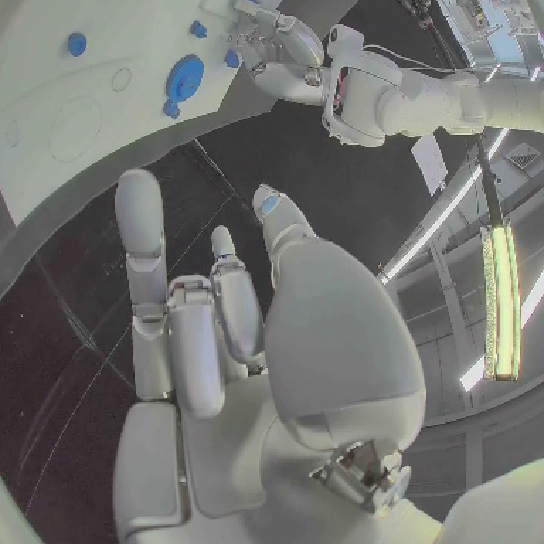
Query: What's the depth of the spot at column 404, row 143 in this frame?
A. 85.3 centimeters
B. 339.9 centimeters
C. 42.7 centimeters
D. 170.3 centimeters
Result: A
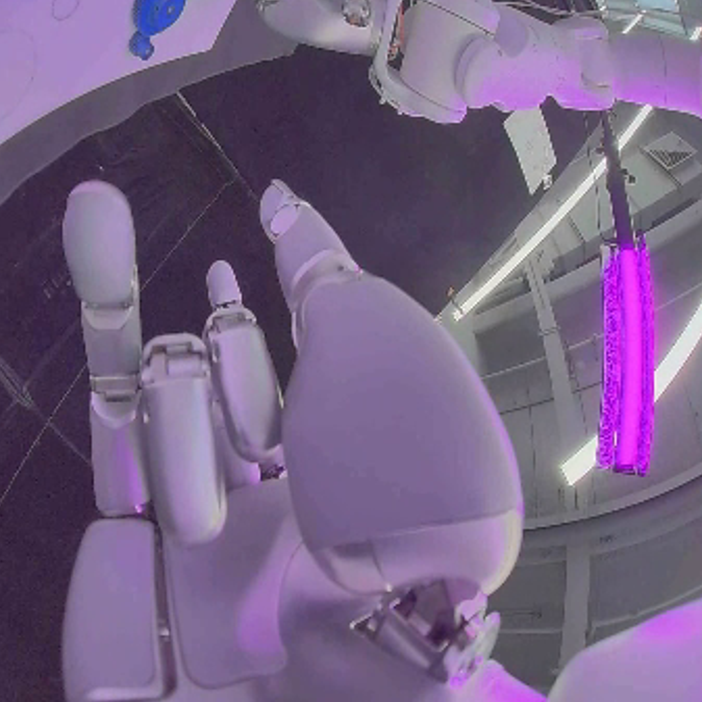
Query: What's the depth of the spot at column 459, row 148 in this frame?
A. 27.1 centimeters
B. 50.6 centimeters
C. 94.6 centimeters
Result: C
